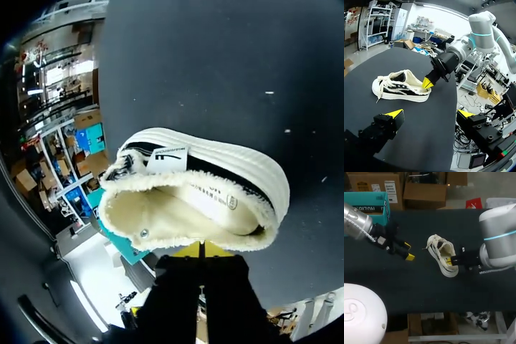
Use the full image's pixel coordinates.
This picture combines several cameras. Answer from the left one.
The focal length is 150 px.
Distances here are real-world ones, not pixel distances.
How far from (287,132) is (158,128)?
0.15 metres

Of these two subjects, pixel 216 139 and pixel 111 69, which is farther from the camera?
pixel 111 69

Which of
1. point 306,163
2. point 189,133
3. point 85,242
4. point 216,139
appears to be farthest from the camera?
point 85,242

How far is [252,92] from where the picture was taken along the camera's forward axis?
3.61 inches

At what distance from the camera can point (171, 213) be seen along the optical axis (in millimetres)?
165

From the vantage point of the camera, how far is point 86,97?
2146 millimetres

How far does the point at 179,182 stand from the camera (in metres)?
0.11

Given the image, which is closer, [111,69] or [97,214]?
[111,69]

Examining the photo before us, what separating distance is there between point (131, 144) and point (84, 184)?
3155 mm

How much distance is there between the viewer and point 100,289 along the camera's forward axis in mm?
2360

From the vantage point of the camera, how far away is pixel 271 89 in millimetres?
79

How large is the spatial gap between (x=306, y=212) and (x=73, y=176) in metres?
3.16

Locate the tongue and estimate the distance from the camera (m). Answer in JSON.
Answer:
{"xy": [164, 160], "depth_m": 0.129}

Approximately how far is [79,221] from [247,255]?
3.97 metres

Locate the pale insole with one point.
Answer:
[211,203]

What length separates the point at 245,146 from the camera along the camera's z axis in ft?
0.38

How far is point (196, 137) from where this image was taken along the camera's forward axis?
0.16 m

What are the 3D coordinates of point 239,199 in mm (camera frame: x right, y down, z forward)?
(44, 18, 89)

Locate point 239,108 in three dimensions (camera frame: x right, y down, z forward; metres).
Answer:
(0.052, -0.053, 0.107)
